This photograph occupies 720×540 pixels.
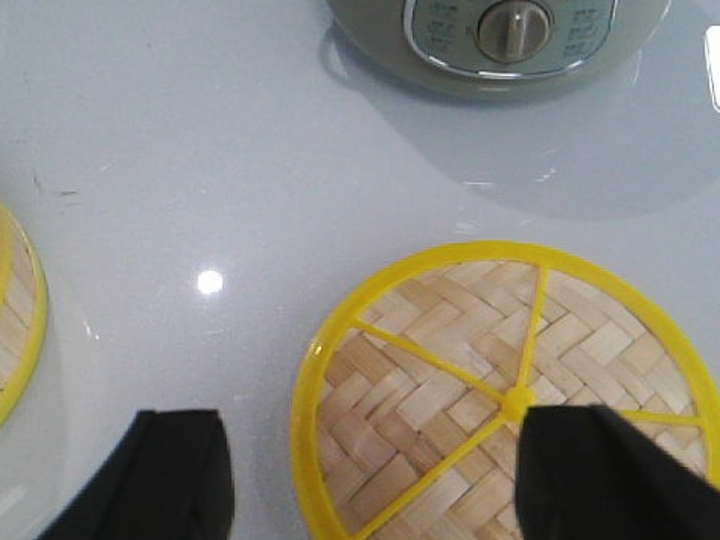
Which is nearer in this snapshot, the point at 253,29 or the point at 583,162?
the point at 583,162

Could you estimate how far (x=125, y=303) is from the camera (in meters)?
0.436

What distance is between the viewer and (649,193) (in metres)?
0.481

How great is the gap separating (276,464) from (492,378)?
0.120m

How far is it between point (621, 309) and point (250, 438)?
0.213 meters

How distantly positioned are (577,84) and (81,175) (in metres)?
0.328

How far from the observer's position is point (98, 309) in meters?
0.434

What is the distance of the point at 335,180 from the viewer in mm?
484

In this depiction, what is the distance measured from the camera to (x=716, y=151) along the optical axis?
499 millimetres

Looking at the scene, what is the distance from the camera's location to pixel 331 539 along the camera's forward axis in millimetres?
356

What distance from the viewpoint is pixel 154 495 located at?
0.090 metres

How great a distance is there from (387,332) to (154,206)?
17.7cm

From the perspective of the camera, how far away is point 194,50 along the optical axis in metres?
0.542

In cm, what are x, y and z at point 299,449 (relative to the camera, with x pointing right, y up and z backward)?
(-3.0, -9.0, -37.6)

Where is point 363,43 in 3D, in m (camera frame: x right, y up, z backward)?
(0.002, 0.151, -0.499)

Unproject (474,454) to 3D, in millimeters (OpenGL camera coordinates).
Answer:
(54, -87, -358)

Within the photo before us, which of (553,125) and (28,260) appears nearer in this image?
(28,260)

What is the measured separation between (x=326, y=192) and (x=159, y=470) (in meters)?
0.392

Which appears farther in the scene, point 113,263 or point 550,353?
point 113,263

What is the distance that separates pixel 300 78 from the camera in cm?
52.9

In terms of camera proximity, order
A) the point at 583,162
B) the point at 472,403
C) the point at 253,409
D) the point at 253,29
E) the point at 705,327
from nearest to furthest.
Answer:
the point at 472,403
the point at 253,409
the point at 705,327
the point at 583,162
the point at 253,29

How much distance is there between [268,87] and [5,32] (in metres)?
0.201

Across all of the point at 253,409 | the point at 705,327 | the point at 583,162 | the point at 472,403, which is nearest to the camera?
the point at 472,403
